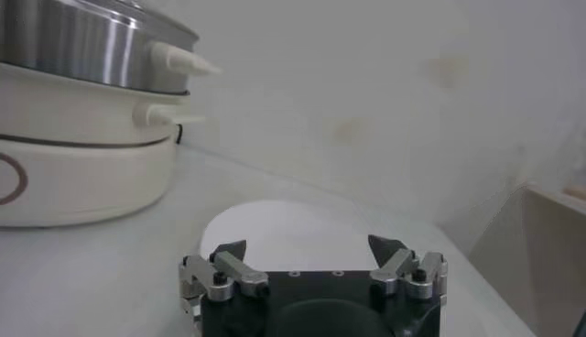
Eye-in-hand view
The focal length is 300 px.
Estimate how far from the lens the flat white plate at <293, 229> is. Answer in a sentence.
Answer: By my estimate, the flat white plate at <293, 229> is 43.4 cm from the camera.
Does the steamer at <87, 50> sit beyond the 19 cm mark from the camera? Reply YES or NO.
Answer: YES
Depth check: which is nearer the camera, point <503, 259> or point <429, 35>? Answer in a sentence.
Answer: Between point <503, 259> and point <429, 35>, the one that comes first in depth is point <429, 35>.
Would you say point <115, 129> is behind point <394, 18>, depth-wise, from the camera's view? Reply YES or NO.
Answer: NO
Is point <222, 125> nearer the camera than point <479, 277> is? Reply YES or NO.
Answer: NO
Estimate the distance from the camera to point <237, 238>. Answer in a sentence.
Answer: The camera depth at point <237, 238> is 35.8 cm.
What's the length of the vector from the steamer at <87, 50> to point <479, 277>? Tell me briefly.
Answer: Straight-line distance, the steamer at <87, 50> to point <479, 277>: 59.1 cm.
